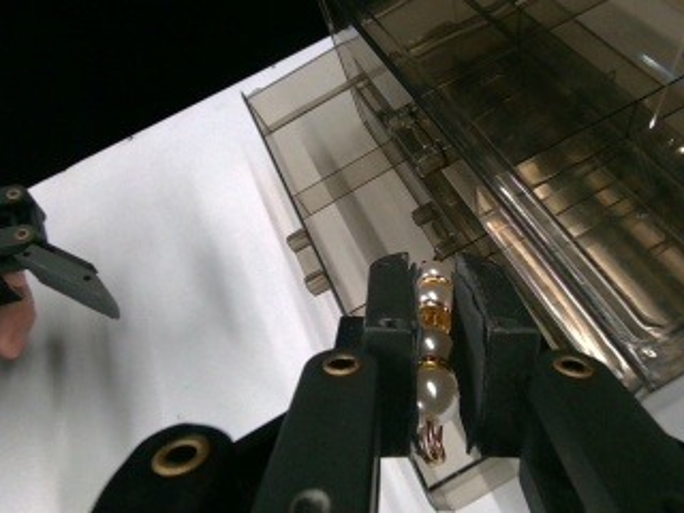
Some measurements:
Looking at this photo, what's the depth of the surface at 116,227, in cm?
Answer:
33.6 cm
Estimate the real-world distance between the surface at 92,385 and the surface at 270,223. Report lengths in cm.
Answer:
13.7 cm
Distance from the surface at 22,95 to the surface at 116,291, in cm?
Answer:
24.2 cm
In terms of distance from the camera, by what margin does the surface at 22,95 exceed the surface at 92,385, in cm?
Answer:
14.9 cm
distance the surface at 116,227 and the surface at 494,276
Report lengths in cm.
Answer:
31.1 cm
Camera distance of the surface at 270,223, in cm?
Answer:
29.9 cm
